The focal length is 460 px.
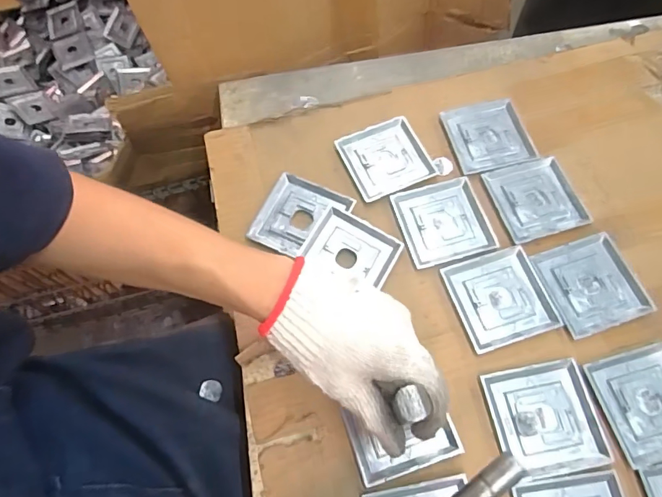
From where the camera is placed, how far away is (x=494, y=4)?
69.4 centimetres

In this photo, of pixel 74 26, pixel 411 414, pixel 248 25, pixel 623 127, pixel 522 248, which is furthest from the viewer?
pixel 74 26

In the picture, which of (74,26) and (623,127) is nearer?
(623,127)

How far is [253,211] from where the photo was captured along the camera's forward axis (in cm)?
50.7

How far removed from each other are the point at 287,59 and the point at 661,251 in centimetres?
54.9

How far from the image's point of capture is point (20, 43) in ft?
3.947

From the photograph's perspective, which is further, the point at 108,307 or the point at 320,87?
the point at 108,307

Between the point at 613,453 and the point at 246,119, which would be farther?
the point at 246,119

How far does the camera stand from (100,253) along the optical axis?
1.102 feet

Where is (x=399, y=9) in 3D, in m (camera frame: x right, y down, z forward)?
(0.105, -0.365, 0.702)

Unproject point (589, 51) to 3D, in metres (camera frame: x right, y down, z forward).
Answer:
(0.332, -0.253, 0.589)

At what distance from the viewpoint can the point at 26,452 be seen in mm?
311

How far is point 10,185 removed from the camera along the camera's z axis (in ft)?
0.980

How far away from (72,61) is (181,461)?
3.722ft

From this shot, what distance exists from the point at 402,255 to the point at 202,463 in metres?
0.280

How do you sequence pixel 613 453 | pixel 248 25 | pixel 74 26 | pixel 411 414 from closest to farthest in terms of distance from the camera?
pixel 411 414, pixel 613 453, pixel 248 25, pixel 74 26

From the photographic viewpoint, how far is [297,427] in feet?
1.377

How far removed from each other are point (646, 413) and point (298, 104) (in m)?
0.485

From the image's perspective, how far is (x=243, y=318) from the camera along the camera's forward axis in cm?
45.5

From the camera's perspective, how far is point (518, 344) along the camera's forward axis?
1.428 ft

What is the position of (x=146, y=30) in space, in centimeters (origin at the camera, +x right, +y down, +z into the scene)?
(-24.5, -29.0, 61.0)

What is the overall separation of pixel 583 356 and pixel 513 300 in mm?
78

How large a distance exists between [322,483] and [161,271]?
0.228 meters
